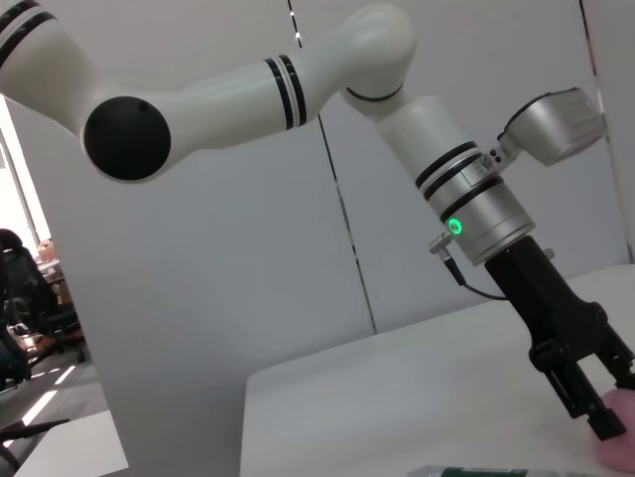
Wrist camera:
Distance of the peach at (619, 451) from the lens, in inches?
Around 17.8 inches.
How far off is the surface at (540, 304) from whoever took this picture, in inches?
18.6 inches, roughly.
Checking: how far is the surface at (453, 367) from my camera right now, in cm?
About 71.8 centimetres from the camera.
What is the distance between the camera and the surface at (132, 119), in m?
Close to 0.436 metres.
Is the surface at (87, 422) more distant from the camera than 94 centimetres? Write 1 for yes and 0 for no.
1
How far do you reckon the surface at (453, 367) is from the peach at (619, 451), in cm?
~27.4 centimetres
